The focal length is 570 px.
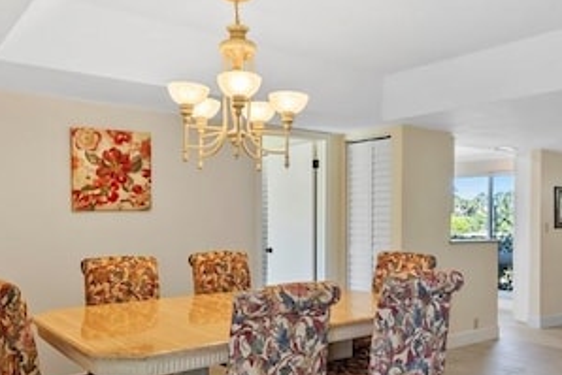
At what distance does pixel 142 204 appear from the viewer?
4204 millimetres

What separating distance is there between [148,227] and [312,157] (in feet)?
6.49

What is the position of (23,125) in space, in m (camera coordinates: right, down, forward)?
(-1.71, -0.41, 3.72)

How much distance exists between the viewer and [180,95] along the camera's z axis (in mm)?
2471

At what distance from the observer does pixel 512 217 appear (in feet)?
24.4

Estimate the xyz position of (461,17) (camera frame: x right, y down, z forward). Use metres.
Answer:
(1.01, -0.95, 3.29)

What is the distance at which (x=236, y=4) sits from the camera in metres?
2.92

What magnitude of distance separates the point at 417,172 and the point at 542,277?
2463 mm

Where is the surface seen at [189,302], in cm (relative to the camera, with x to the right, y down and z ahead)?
(-50, 63, 305)

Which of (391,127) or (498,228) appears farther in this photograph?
(498,228)

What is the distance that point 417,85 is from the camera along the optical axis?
4.42m

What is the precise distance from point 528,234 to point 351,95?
338 centimetres

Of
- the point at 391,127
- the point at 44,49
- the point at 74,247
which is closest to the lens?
the point at 44,49

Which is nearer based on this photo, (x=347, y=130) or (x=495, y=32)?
(x=495, y=32)

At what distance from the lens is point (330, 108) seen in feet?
14.6

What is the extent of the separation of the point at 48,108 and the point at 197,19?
4.24ft

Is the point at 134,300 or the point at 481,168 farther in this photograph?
the point at 481,168

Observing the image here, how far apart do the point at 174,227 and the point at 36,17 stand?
6.14 feet

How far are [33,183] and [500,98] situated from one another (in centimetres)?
317

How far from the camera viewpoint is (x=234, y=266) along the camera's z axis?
147 inches

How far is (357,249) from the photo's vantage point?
544 cm

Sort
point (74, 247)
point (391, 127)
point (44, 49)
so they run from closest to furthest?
point (44, 49), point (74, 247), point (391, 127)

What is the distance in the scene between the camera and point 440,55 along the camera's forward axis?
405 centimetres
